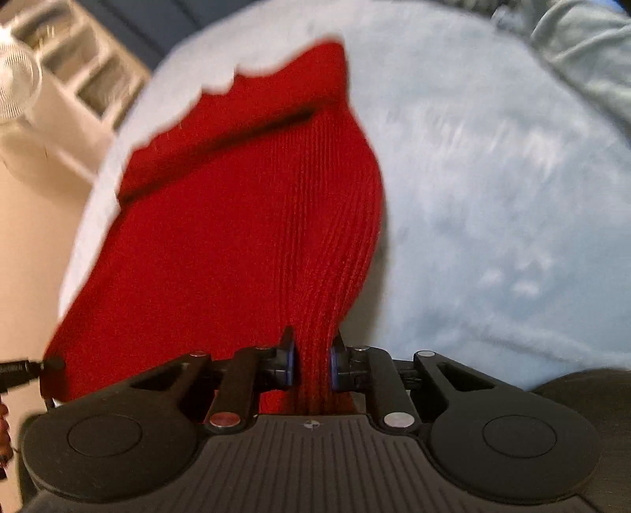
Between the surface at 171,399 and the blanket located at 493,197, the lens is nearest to the surface at 171,399.
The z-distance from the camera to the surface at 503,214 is 22 centimeters.
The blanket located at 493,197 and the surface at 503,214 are 2 centimeters apart.
